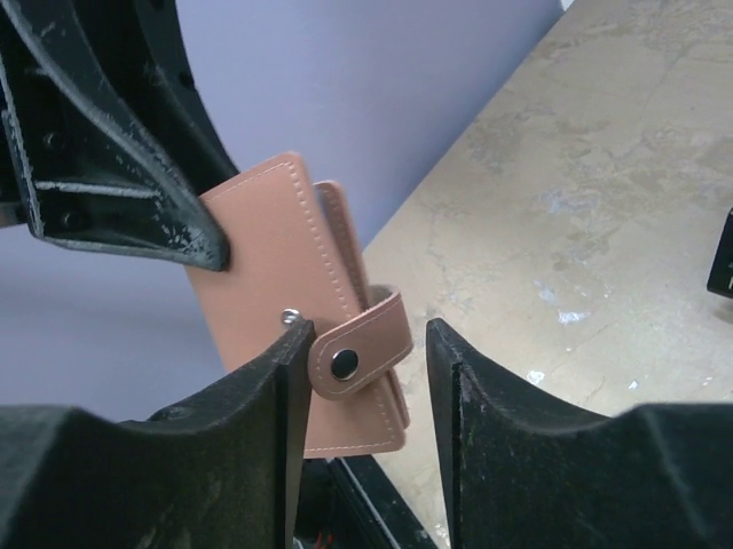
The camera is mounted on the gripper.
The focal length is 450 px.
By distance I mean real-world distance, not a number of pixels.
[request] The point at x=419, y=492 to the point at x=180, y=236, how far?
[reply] approx. 38.9 cm
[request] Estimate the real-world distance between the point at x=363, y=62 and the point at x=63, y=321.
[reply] approx. 51.4 cm
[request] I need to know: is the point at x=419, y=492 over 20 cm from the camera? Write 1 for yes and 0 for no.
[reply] 1
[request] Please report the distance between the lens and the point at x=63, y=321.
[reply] approx. 55.4 cm
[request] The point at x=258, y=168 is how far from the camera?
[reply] approx. 14.2 cm
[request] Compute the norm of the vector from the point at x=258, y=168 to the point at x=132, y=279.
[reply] approx. 51.5 cm
